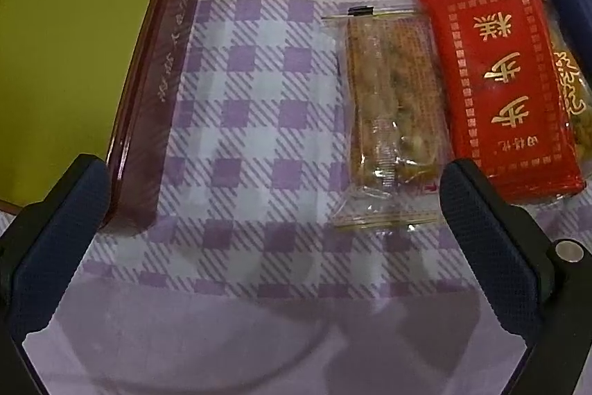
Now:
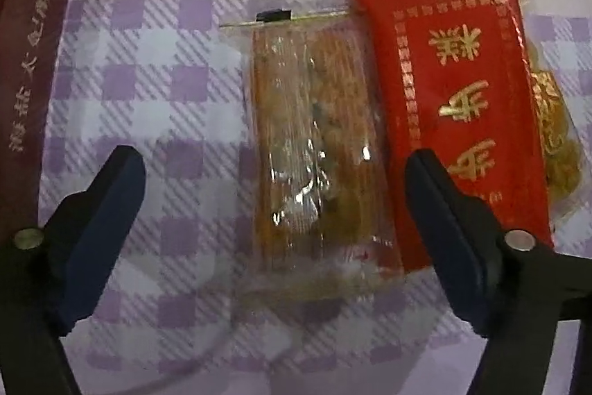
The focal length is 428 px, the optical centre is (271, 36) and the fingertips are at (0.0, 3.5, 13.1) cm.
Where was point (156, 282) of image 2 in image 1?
[265, 211]
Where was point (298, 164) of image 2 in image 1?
[381, 114]
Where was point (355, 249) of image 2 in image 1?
[426, 182]
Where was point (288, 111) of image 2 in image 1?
[374, 75]
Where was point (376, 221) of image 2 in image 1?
[441, 161]
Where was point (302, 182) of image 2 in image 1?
[384, 130]
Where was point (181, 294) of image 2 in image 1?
[285, 222]
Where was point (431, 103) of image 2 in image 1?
[478, 69]
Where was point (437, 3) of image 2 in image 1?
out of view
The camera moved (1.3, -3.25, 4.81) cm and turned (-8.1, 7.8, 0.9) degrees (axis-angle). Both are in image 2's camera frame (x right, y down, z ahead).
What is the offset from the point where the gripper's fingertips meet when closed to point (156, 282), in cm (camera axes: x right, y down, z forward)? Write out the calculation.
Same point in image 1: (265, 211)
Lens distortion: too large to triangulate
Depth ≈ 12.0 cm
Right of the camera ≈ -3.8 cm
Down from the camera ≈ 8.1 cm
Offset = (right, down, depth) − fingertips = (-3.8, 8.1, 12.0) − (0.0, 3.5, 13.1) = (-3.8, 4.6, -1.1) cm
Is that point where the fingertips would close? no
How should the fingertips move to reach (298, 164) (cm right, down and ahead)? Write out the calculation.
Same point in image 1: (381, 114)
Lens distortion: small
Without the rotation = (381, 114) rotated by (8.1, -7.8, -0.9) degrees = (320, 50)
Parallax in y = 50 − 164 = -114 px
Pixels from centre = 50 − 36 = 14 px
Depth = (focal length × move down − pixels from centre × move ahead) ÷ parallax = (428 × (-3.25) − 14 × 4.81) ÷ (-114) = (-1391 − 67.34) ÷ (-114) = -1458.34 ÷ (-114) = 12.8 cm
Right of the camera = (x − centre x) × depth ÷ focal length = (298 − 271) × 12.8 ÷ 428 = 0.8 cm
Down from the camera = (y − centre y) × depth ÷ focal length = (164 − 36) × 12.8 ÷ 428 = 3.8 cm
Offset = (right, down, depth) − fingertips = (0.8, 3.8, 12.8) − (0.0, 3.5, 13.1) = (0.8, 0.3, -0.3) cm
Is that point where the fingertips would close? yes
